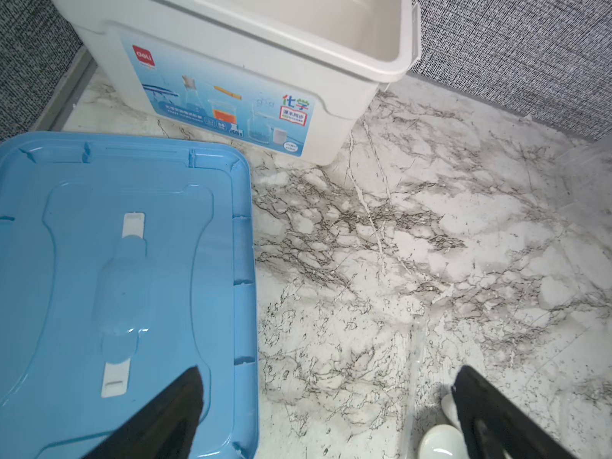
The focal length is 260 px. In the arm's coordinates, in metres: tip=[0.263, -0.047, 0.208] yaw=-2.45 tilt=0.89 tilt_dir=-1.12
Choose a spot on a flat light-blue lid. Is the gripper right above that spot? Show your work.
Flat light-blue lid: pixel (69, 277)
Where the gripper would land: (271, 360)
Gap right in the picture ≈ -0.196 m
Gap up in the picture ≈ 0.072 m
Picture right, in the arm's axes = (cos(yaw), sin(yaw)) = (cos(-2.45), sin(-2.45)) = (-0.770, -0.638)
Picture up, in the arm's axes = (-sin(yaw), cos(yaw)) = (0.638, -0.770)
Move = gap right * picture right + gap up * picture up = -0.196 * (-0.770, -0.638) + 0.072 * (0.638, -0.770) = (0.197, 0.070) m
Target = tip + move = (0.263, -0.047) + (0.197, 0.070) = (0.460, 0.023) m
Length of the move = sqrt(0.197^2 + 0.070^2) = 0.209 m
Lined up (within 0.02 m)? 0.209 >= 0.02, so no
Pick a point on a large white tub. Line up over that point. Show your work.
Large white tub: pixel (227, 59)
Where the gripper would land: (271, 360)
Gap right in the picture ≈ -0.068 m
Gap up in the picture ≈ 0.237 m
Picture right, in the arm's axes = (cos(yaw), sin(yaw)) = (cos(-2.45), sin(-2.45)) = (-0.770, -0.638)
Picture up, in the arm's axes = (-sin(yaw), cos(yaw)) = (0.638, -0.770)
Move = gap right * picture right + gap up * picture up = -0.068 * (-0.770, -0.638) + 0.237 * (0.638, -0.770) = (0.204, -0.139) m
Target = tip + move = (0.263, -0.047) + (0.204, -0.139) = (0.467, -0.186) m
Length of the move = sqrt(0.204^2 + (-0.139)^2) = 0.247 m
Lined up already (within 0.02 m)? 0.247 >= 0.02, so no
